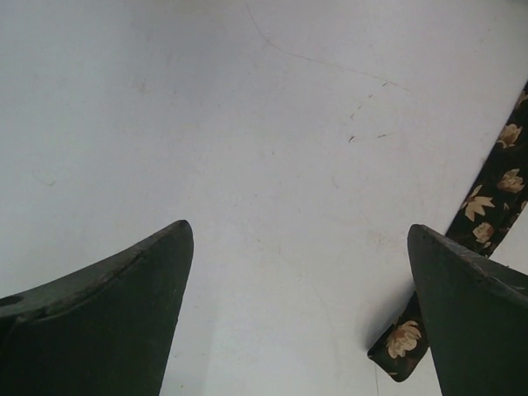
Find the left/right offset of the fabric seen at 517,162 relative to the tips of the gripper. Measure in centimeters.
22.2 centimeters right.
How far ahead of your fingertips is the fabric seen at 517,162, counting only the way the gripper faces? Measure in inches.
7.1 inches.
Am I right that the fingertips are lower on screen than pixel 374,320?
No.
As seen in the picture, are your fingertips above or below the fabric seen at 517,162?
Below.
